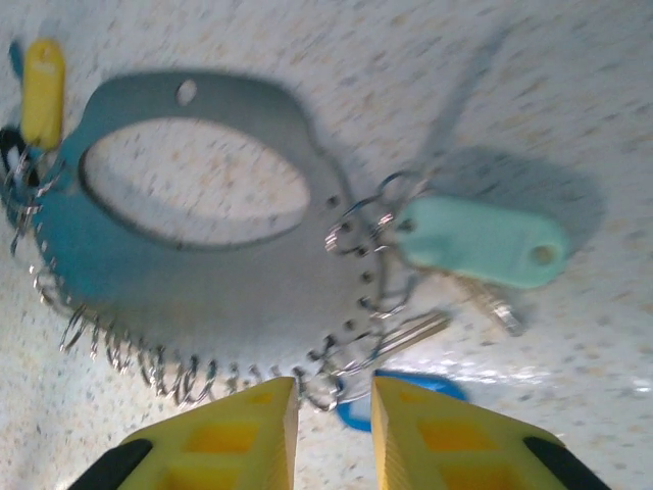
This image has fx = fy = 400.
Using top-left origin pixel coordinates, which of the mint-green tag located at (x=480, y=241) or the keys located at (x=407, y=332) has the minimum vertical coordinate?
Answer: The mint-green tag.
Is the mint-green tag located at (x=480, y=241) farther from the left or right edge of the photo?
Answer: Left.
